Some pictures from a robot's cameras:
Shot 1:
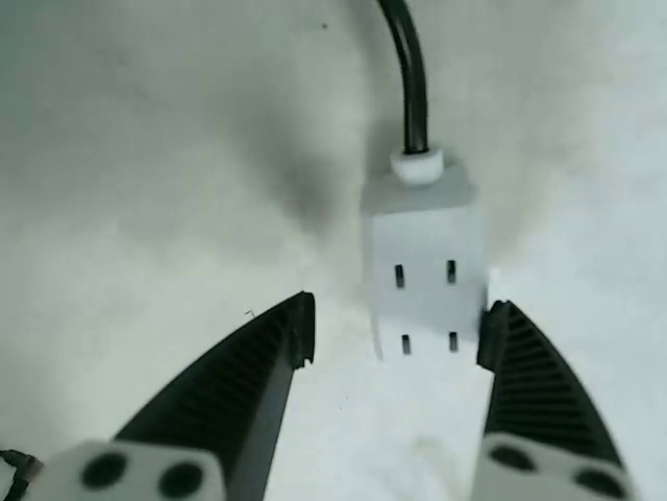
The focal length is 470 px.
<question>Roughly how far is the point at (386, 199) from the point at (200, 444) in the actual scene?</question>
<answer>6.6 centimeters</answer>
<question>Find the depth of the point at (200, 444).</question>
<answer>8.2 centimeters</answer>
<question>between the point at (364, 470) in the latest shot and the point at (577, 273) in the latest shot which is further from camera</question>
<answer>the point at (364, 470) in the latest shot</answer>
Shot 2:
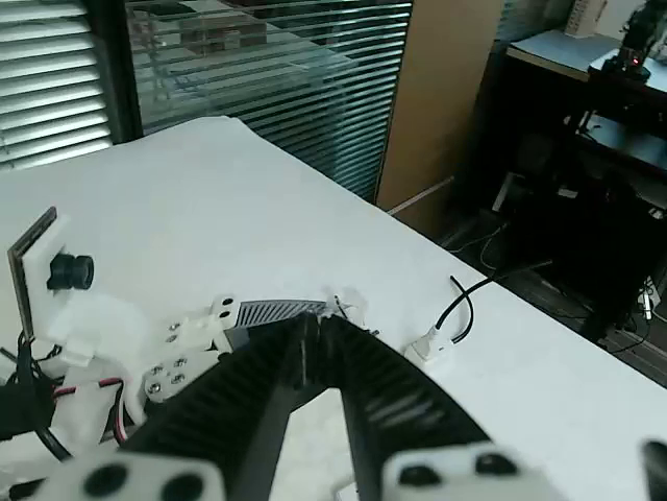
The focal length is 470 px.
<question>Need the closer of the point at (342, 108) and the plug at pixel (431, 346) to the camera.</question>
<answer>the plug at pixel (431, 346)</answer>
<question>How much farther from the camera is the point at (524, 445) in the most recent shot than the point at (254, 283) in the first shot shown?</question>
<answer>28.8 centimeters</answer>
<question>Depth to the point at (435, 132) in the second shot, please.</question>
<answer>157.0 centimeters</answer>
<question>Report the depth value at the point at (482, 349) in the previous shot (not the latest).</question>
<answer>11.9 centimeters</answer>
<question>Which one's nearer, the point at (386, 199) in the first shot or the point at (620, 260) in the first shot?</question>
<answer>the point at (386, 199) in the first shot</answer>
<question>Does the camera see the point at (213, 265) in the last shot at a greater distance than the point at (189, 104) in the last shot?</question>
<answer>nope</answer>
